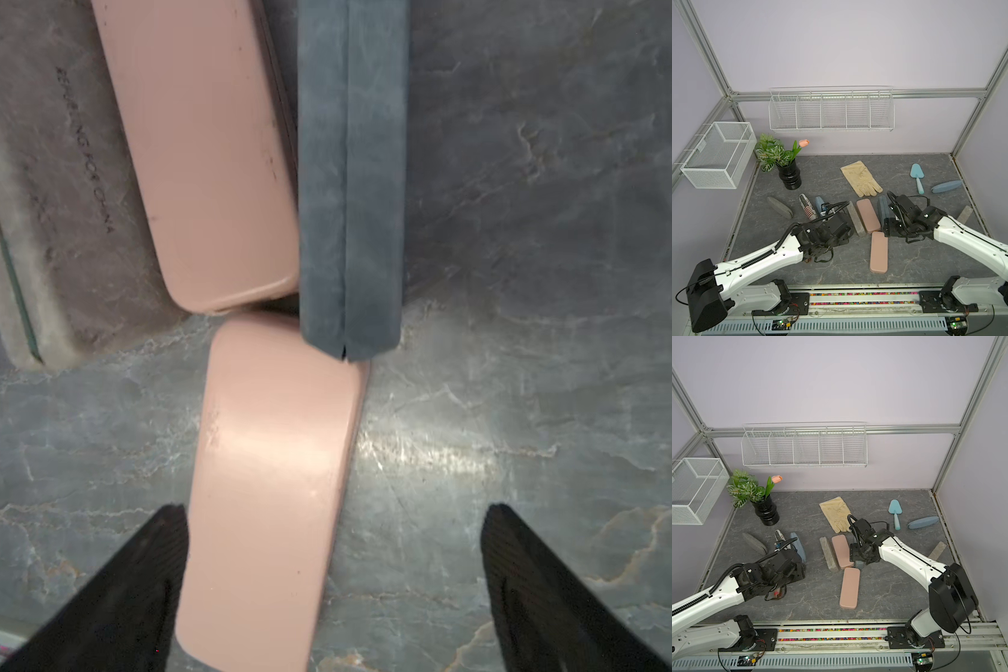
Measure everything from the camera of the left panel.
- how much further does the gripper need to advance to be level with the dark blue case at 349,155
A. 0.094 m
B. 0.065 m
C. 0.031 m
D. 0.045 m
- B
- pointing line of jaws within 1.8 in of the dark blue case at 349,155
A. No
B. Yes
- A
